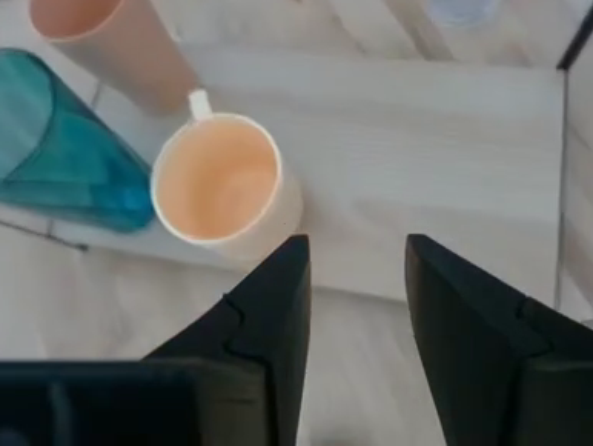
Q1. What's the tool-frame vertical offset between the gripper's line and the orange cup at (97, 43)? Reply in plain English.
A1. Aligning the fingers with the orange cup at (97, 43), as seen in the wrist camera, takes a vertical move of 25 millimetres up.

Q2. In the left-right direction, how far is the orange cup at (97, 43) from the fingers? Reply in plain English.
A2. Taken left-right from the claw, the orange cup at (97, 43) is located 154 millimetres to the left.

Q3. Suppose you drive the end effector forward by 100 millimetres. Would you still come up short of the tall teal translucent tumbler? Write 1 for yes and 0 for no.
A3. 1

